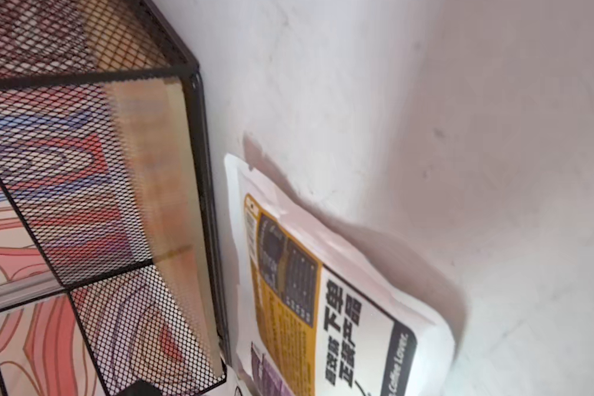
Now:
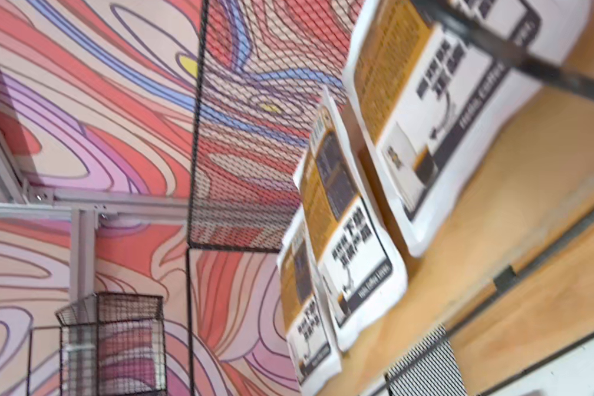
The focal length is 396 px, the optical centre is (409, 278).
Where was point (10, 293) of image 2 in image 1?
out of view
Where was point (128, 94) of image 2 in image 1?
out of view
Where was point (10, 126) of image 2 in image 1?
out of view
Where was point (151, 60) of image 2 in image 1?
out of view
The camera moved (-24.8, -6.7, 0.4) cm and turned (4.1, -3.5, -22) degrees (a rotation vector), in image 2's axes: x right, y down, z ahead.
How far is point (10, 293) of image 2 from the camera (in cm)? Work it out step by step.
In image 1: out of view, so can't triangulate
Estimated depth ≈ 58.4 cm
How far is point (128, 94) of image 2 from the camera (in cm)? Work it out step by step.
In image 1: out of view, so can't triangulate
Estimated depth ≈ 50.5 cm
